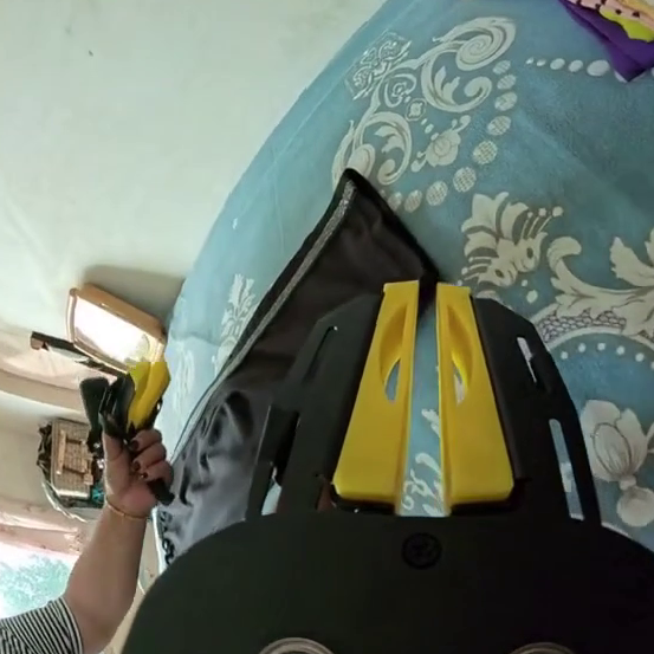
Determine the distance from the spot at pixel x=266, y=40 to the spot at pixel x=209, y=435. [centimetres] Roughly 74.2 cm in a straight line.
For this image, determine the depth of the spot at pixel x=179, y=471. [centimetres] Looks like 79.5 cm.
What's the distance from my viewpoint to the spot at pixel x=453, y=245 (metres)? About 0.224 m from the camera.
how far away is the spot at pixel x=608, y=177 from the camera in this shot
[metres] The depth is 0.131 m.
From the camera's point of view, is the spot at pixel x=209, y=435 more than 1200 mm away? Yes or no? no
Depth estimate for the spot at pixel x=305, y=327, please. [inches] Around 14.6 in.
